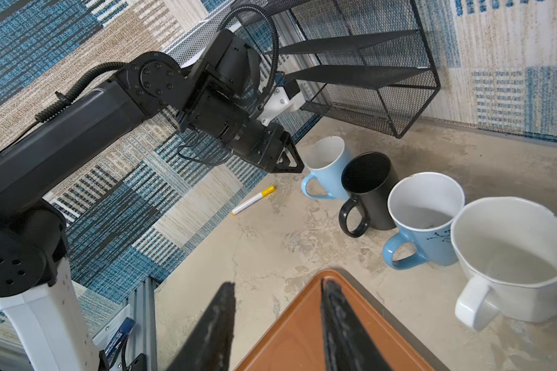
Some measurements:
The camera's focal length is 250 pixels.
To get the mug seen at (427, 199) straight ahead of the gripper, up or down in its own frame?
down
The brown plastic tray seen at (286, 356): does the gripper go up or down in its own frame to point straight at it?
down
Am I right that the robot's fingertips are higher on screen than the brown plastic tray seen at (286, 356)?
yes
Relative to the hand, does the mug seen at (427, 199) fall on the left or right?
right
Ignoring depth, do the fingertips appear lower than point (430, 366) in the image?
no
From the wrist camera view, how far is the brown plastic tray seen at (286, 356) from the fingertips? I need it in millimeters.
356 millimeters
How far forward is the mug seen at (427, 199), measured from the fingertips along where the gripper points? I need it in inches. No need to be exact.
8 inches
